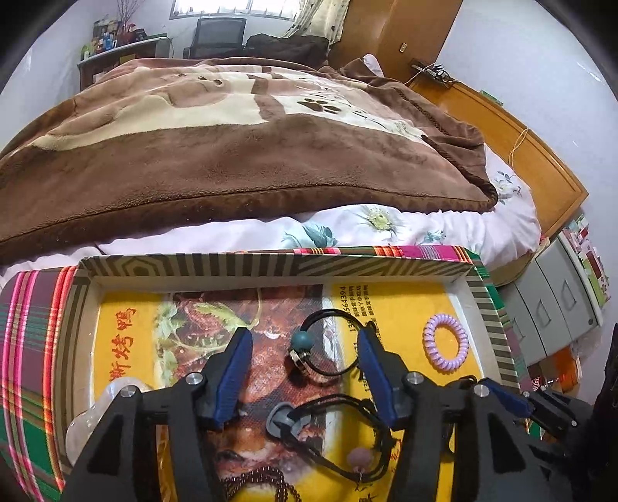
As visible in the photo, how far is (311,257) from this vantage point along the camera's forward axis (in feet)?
0.49

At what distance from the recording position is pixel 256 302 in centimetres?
15.5

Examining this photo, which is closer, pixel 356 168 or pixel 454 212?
pixel 356 168

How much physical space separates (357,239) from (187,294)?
0.21 meters

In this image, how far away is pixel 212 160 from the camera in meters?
0.30

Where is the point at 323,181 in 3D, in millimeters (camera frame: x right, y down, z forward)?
(25, -128, 326)

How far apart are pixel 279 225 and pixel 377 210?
146 mm

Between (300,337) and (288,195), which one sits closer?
(300,337)

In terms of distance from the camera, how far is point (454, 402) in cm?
6.4

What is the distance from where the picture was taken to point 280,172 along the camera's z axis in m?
0.32

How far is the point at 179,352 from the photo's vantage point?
12.3cm

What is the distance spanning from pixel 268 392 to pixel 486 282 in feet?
0.95

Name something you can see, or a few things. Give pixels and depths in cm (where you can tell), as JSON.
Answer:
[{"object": "clear bangle", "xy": [89, 423]}, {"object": "pink bead", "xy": [360, 459], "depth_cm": 10.1}, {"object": "teal bead", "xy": [302, 341], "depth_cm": 13.4}, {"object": "brown blanket", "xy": [232, 135], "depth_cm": 35.1}, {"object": "shallow box tray", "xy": [270, 267], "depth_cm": 14.9}]

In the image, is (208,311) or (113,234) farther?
(113,234)

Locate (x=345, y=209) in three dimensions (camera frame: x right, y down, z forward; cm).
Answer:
(5.2, -8.3, 31.2)

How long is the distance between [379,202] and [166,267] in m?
0.32

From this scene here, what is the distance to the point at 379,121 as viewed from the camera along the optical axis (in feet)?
2.21

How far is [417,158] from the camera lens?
0.55 metres
